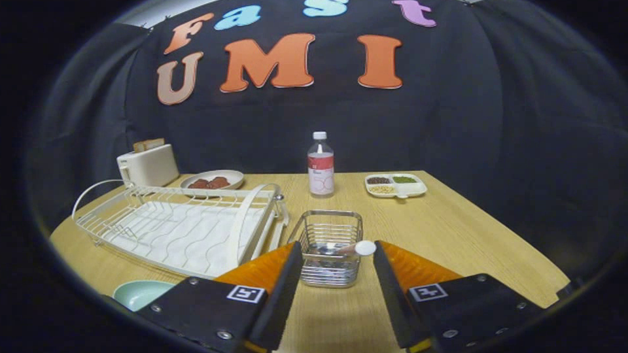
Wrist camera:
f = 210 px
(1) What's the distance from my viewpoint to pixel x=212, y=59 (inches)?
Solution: The camera is 27.4 in from pixel x=212, y=59.
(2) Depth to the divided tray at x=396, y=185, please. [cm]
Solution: 51.3 cm or so.
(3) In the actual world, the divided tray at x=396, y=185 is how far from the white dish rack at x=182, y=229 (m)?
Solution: My estimate is 0.499 m.
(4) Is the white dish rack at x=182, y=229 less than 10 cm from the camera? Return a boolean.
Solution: false
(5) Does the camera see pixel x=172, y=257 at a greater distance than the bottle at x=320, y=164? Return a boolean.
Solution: false
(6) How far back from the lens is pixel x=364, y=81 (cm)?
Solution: That's 70.2 cm.
